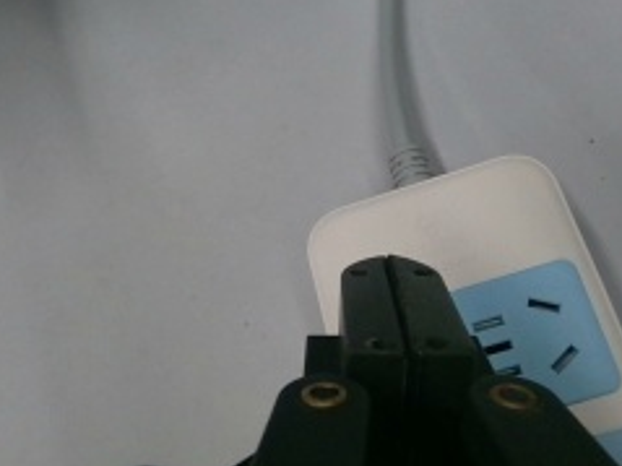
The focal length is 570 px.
> Guess how far point <219, 285> is from the lens. (Unit: centimetres) Just the number.
19.4
> What's the range from the camera to the strip seen at <480, 243> (centimetres)? Just the number.
14.7
> what depth is point <45, 339> at
(Unit: centimetres) Just the number.
20.3
